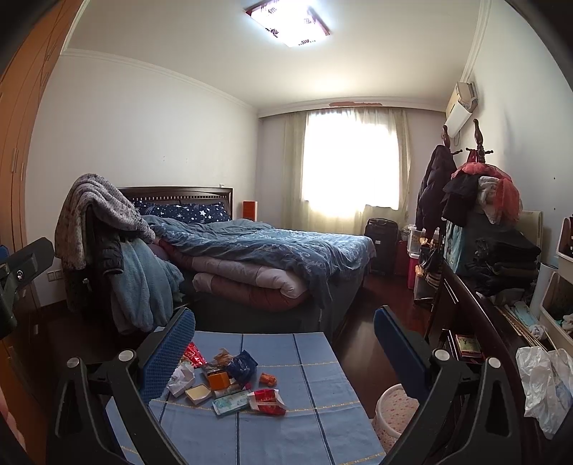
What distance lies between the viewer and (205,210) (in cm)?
245.8

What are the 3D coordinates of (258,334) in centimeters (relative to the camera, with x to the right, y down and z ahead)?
(-7.9, 29.0, 67.1)

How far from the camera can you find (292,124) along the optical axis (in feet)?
10.899

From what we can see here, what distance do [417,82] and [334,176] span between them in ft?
6.328

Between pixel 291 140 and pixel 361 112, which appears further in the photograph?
pixel 291 140

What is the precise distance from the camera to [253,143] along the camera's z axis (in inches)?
140.25

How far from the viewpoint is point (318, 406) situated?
383mm

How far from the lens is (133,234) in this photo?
2.653ft

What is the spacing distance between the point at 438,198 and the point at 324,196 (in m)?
2.112

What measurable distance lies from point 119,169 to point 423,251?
3.073m

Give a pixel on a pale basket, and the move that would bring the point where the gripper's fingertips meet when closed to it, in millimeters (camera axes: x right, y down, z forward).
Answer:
[392,410], offset (368, 520, 384)

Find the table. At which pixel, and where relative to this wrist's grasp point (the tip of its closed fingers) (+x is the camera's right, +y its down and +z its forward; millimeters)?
(322, 410), offset (85, 321, 242)

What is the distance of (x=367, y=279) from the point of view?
2.648 metres

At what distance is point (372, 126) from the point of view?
8.978 ft

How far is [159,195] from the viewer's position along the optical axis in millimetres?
2180

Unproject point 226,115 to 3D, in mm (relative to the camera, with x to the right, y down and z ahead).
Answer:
(-876, -2024, 2898)

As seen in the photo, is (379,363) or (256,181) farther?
(256,181)

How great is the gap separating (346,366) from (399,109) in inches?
132.90

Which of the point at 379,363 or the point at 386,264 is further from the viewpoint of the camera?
the point at 386,264
